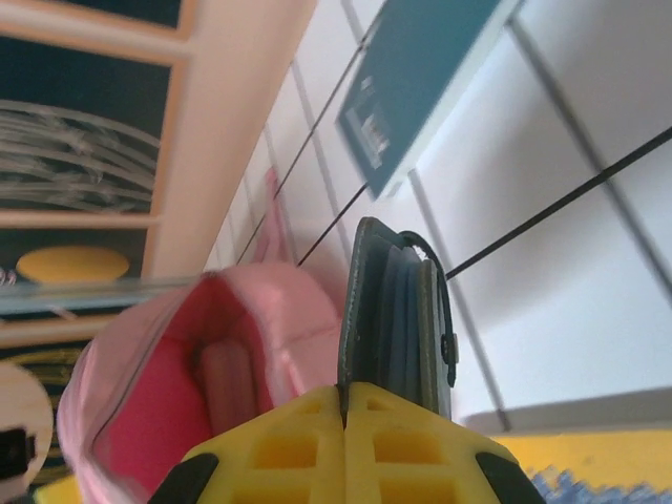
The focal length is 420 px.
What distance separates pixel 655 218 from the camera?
0.510ft

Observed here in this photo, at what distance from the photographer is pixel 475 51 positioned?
217 millimetres

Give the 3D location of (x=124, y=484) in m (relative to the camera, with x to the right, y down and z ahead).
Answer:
(-0.130, 0.140, 0.252)

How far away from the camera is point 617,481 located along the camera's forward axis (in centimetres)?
15.5

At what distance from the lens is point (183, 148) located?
56.4 centimetres

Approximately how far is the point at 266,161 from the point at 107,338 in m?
0.290

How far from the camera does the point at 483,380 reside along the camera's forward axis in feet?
0.751

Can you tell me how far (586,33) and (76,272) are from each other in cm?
88.5

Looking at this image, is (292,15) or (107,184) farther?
(107,184)

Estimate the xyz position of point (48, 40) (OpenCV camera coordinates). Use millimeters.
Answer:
(-276, -208, 396)

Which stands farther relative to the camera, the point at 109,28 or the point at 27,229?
the point at 27,229

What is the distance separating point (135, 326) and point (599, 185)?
32.2 cm

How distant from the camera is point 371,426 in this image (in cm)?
7.0

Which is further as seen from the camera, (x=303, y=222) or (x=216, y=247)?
(x=216, y=247)

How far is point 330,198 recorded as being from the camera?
0.378 meters

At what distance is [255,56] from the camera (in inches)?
17.92

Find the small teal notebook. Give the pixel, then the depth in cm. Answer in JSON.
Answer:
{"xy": [394, 315], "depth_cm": 10.8}

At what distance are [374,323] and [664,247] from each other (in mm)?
126
